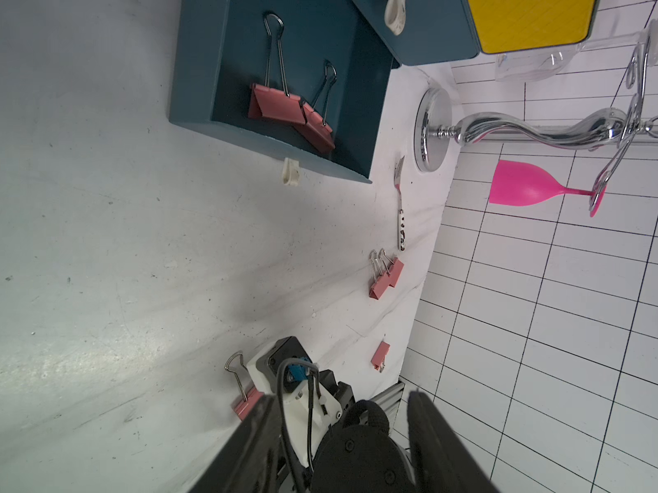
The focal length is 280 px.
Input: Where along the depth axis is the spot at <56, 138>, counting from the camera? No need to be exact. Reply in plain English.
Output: Looks like 0.16 m.
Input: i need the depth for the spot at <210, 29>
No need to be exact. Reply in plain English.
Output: About 0.16 m.
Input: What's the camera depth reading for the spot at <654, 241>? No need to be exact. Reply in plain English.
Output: 0.57 m, roughly.
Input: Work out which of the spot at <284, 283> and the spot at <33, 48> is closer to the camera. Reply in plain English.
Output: The nearer one is the spot at <33, 48>.
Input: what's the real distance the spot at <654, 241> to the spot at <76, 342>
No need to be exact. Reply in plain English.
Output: I get 0.94 m.
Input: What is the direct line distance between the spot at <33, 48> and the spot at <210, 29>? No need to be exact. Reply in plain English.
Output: Roughly 0.09 m.
